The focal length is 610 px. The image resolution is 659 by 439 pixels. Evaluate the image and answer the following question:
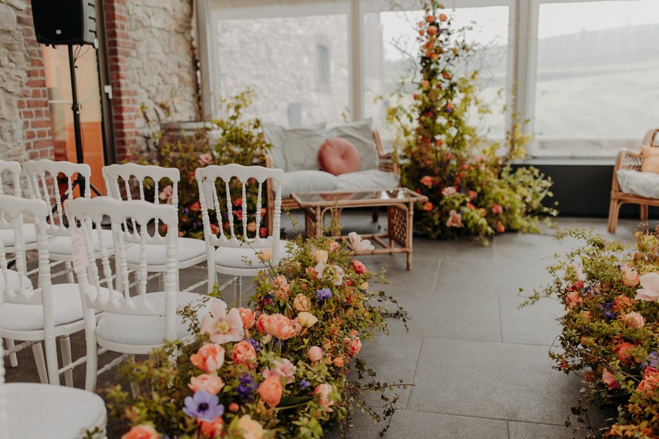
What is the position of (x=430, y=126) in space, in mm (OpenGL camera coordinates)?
(840, 767, -5023)

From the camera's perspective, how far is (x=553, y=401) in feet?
7.48

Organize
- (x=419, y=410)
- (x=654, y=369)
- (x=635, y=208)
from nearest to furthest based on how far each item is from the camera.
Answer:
(x=654, y=369), (x=419, y=410), (x=635, y=208)

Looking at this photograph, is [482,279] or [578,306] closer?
[578,306]

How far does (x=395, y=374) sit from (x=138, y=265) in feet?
3.84

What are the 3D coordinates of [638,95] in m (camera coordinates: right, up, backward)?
(2.92, 1.18, -5.75)

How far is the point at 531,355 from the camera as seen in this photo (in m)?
2.70

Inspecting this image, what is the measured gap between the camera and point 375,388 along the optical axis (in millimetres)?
2090

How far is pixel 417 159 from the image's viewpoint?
5.08 m

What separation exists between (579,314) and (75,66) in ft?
12.8

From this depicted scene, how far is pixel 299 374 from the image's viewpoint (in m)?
1.56

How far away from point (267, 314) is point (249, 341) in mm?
303

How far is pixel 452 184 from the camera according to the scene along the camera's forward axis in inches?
195

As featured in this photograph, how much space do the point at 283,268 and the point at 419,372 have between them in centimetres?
81

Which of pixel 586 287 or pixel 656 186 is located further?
pixel 656 186

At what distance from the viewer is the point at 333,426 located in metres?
2.07

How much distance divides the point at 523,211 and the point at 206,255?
10.9 ft

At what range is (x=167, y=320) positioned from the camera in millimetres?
1797

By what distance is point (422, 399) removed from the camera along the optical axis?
2.31 m

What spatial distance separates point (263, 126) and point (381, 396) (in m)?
3.63

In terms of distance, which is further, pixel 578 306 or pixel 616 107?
pixel 616 107

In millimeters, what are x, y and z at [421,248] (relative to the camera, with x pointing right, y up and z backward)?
(703, -221, -4641)

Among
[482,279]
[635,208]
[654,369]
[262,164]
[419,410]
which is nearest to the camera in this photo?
[654,369]
